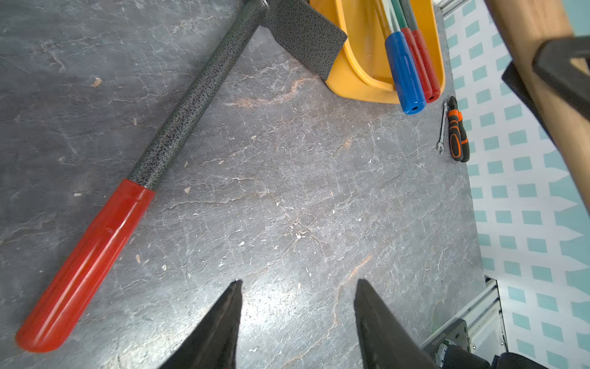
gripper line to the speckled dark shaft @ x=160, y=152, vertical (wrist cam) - Up: 2.8 centimeters
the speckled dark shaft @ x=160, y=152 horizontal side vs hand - Left
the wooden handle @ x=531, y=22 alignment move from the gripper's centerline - Right: 14.7 centimeters; up: 11.2 centimeters
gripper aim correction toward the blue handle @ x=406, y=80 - Right: 13.8 centimeters; up: 7.6 centimeters
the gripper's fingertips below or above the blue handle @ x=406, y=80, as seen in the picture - Below
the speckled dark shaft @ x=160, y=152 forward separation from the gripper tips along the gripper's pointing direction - 10.3 centimeters
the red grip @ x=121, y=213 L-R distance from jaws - Left: 13.4 centimeters
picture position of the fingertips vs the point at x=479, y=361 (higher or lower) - Higher
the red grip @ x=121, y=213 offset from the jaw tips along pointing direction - 6.8 centimeters
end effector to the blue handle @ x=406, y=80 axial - 22.3 centimeters
